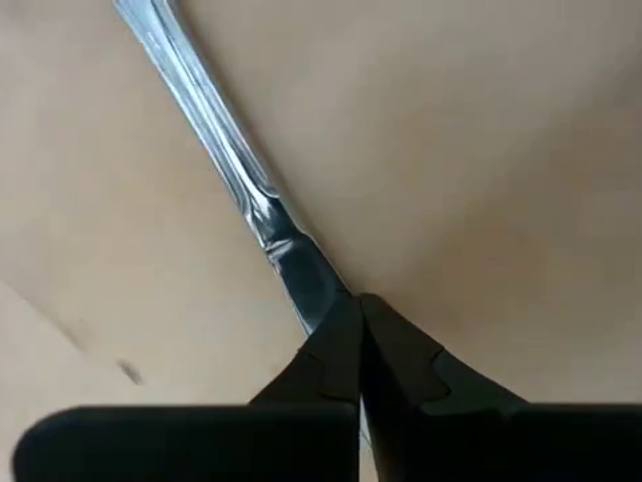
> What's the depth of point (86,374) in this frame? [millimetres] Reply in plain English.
The depth at point (86,374) is 113 mm.
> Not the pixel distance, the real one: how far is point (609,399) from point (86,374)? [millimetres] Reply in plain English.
Taking depth into account, point (609,399) and point (86,374) are 123 mm apart.
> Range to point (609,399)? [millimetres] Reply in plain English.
Relative to the camera, point (609,399) sits at a depth of 86 mm.
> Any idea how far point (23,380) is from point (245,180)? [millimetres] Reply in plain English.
The segment joining point (23,380) and point (245,180) has a length of 92 mm.
